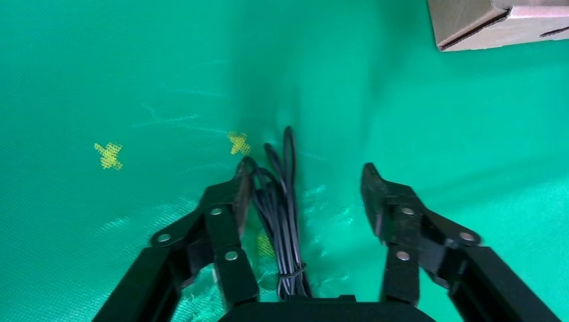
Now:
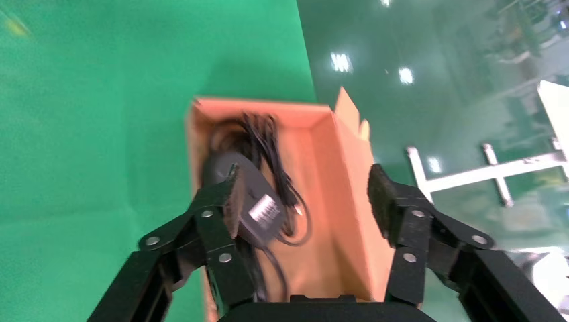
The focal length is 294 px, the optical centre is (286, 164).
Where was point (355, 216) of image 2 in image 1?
out of view
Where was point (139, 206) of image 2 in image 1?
out of view
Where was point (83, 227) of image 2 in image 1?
out of view
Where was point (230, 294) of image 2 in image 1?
on the gripper
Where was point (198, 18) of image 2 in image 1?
out of view
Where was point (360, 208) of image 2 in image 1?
out of view
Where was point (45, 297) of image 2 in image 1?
out of view
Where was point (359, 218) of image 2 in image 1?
out of view
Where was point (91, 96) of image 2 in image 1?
out of view
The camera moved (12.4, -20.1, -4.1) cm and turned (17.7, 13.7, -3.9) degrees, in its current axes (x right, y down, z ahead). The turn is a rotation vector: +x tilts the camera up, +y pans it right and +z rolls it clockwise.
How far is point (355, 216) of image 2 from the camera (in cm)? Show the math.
Same point in image 1: out of view, so can't triangulate
Estimated depth ≈ 35.9 cm
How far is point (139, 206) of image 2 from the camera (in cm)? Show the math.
Same point in image 1: out of view, so can't triangulate
Estimated depth ≈ 29.2 cm
